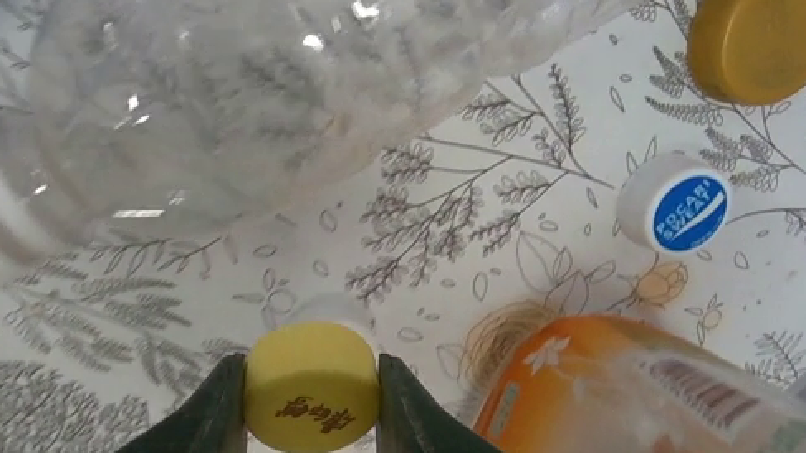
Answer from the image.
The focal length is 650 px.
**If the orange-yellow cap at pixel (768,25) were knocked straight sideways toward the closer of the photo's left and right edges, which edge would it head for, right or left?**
right

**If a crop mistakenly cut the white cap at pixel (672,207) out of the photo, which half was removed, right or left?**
right

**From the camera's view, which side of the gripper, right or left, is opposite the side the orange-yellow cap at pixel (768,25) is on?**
left

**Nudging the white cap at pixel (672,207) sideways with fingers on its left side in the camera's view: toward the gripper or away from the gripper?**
away from the gripper

